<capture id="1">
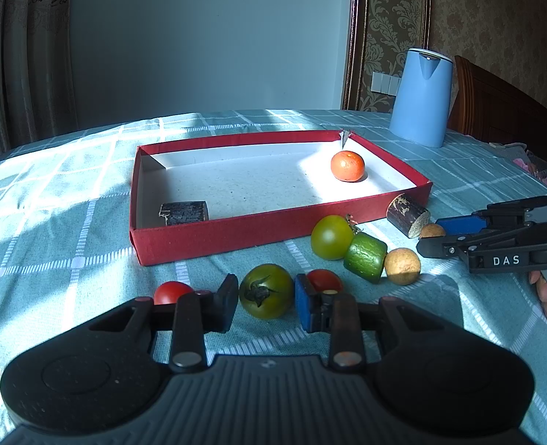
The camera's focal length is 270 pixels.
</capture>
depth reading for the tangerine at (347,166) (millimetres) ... 319
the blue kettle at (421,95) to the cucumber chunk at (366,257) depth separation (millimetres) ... 330
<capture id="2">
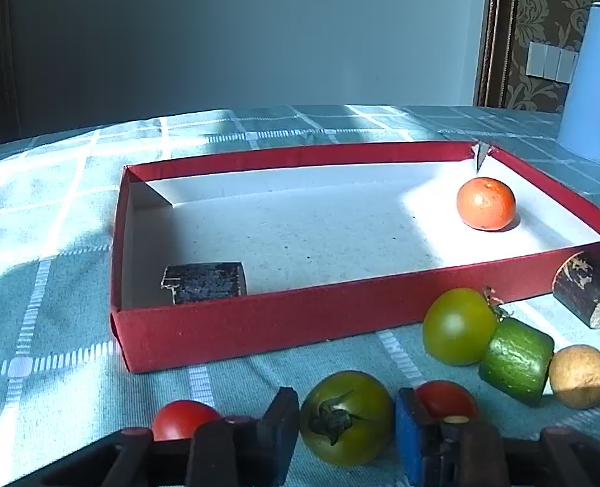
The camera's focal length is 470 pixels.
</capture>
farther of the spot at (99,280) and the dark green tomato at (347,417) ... spot at (99,280)
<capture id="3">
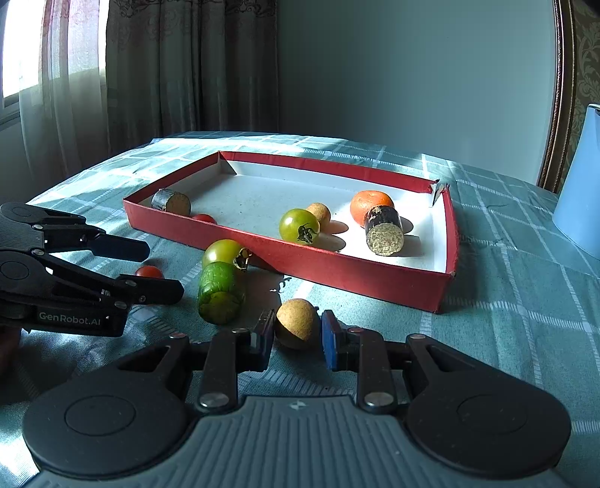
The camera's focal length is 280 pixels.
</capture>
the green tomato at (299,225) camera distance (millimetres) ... 227
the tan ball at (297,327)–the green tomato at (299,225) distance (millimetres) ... 110
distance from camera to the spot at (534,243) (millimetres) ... 261
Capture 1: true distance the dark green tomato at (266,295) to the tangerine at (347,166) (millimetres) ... 226
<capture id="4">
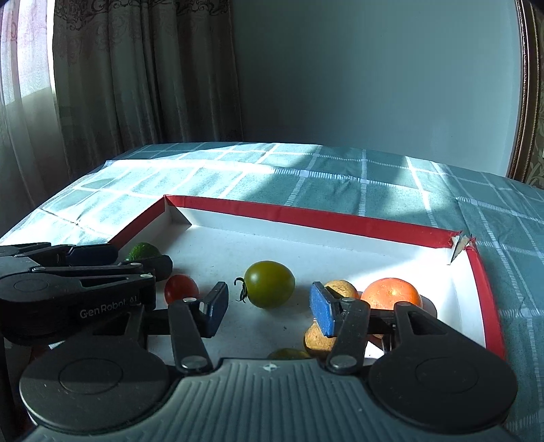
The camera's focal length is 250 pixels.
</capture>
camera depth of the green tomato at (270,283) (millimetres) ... 146
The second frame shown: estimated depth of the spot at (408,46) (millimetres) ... 1091
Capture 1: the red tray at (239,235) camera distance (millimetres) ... 203
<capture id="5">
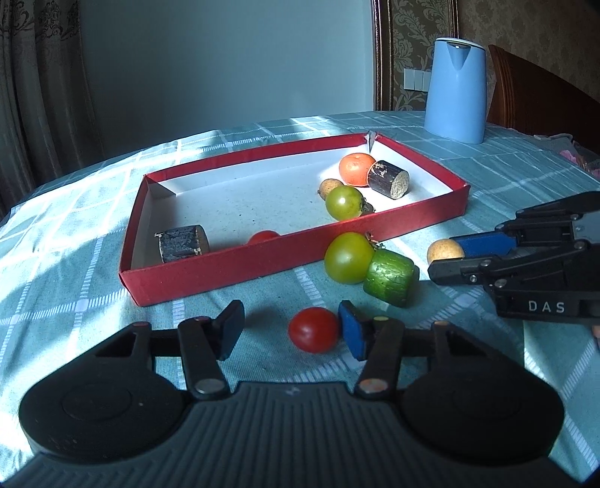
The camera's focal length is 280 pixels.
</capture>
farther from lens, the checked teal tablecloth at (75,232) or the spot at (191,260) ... checked teal tablecloth at (75,232)
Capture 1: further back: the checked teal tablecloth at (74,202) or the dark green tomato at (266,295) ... checked teal tablecloth
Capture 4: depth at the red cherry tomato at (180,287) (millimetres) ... 168
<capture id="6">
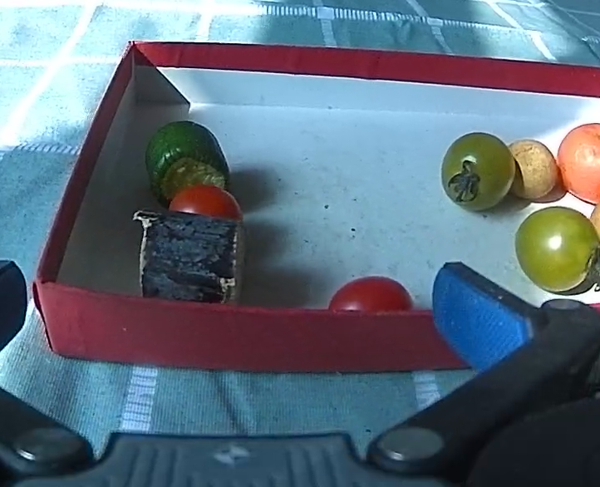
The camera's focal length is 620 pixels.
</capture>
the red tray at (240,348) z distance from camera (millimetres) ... 184
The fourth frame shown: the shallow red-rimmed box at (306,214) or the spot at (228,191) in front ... shallow red-rimmed box at (306,214)
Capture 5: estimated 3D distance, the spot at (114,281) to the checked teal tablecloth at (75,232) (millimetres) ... 133
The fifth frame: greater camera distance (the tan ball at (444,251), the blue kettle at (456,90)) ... blue kettle
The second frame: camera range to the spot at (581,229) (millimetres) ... 309
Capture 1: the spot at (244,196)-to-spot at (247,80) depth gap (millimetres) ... 759
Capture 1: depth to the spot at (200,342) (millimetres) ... 69
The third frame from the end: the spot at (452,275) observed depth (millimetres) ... 185
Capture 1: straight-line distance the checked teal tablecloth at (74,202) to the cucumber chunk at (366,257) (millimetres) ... 299
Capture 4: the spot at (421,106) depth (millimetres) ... 728
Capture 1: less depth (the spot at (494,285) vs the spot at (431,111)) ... spot at (494,285)
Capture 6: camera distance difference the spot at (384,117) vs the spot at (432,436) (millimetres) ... 263
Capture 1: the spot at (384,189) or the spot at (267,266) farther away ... spot at (384,189)
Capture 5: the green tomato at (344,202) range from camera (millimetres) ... 232
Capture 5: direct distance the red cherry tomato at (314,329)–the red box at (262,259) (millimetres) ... 65
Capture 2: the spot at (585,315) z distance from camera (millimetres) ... 222
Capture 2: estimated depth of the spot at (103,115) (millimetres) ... 1144
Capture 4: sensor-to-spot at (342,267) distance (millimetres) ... 210
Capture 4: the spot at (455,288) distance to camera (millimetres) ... 173
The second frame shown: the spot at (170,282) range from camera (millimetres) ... 199
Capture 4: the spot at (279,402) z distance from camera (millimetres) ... 44
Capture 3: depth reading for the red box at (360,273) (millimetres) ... 184
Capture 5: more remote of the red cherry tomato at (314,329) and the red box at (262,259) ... red box
